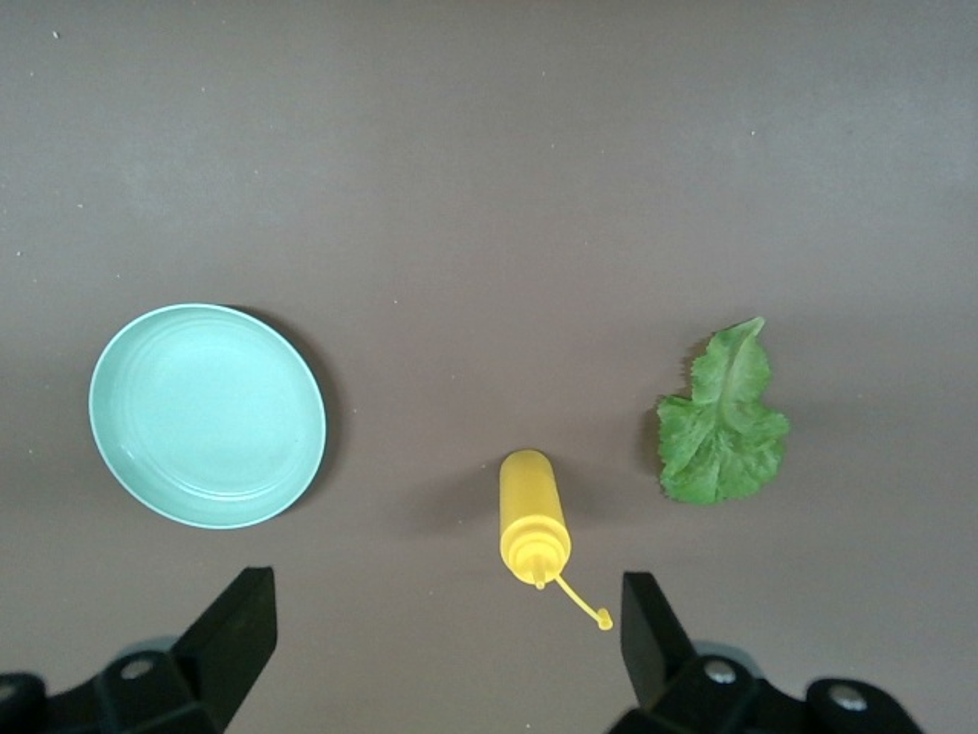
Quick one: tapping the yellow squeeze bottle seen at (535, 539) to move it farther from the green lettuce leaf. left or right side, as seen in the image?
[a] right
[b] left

[a]

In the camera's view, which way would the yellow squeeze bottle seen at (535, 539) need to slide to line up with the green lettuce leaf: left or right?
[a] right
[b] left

[a]

